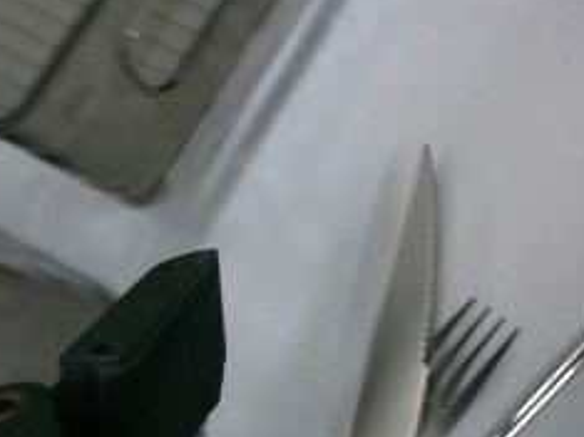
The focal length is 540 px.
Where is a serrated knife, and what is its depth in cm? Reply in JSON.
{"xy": [396, 373], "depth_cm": 17.5}
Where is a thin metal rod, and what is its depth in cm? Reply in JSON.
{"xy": [552, 383], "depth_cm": 18.1}
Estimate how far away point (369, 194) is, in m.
0.20
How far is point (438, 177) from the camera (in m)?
0.20
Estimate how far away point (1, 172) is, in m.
0.21
